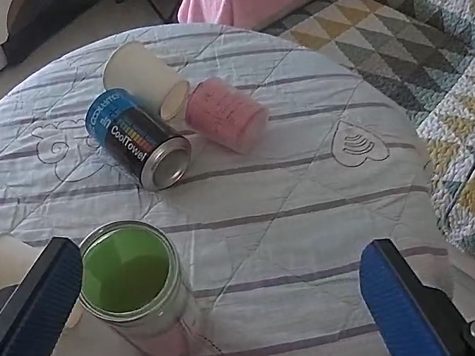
Operator: Moving the white paper cup at (5,261) which way, left or right, would make it less off-centre in the picture?
1) right
2) left
Robot: 1) right
Operator: If this photo were flipped top-to-bottom, would the small pink cup at (220,112) appear to the right or left of the white paper cup at (5,261)?
1) right
2) left
Robot: 1) right
